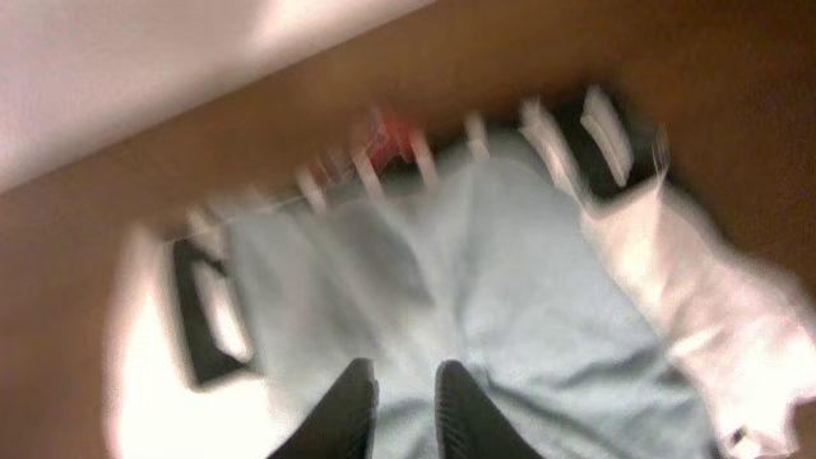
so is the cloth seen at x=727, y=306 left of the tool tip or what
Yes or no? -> No.
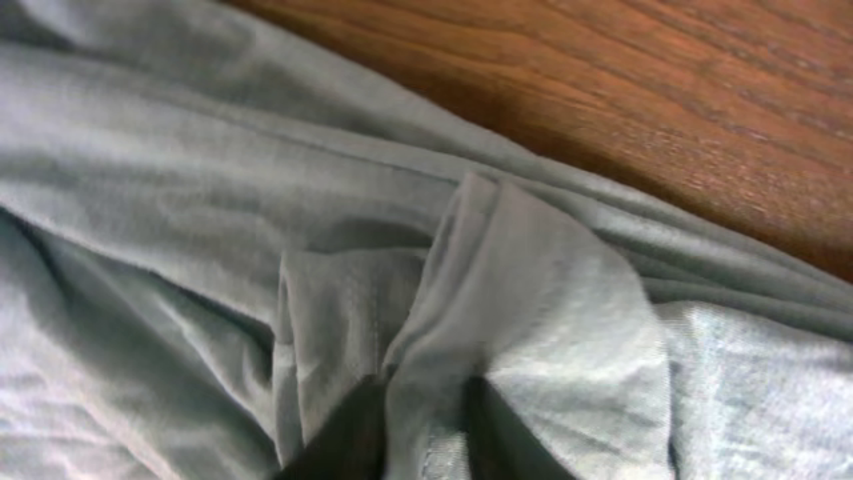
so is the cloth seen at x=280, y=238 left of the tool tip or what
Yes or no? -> Yes.
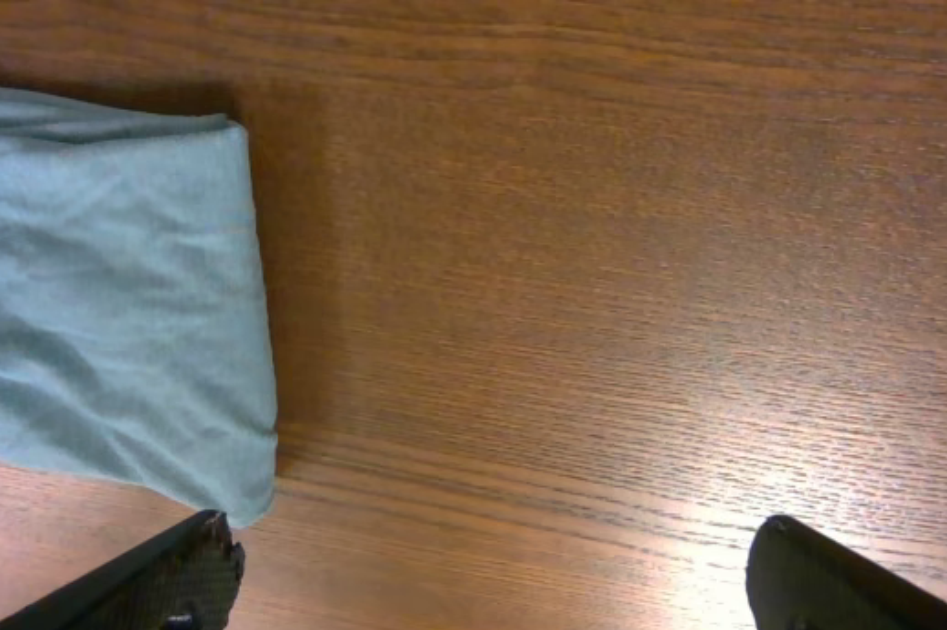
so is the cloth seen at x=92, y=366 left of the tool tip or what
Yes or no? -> Yes.
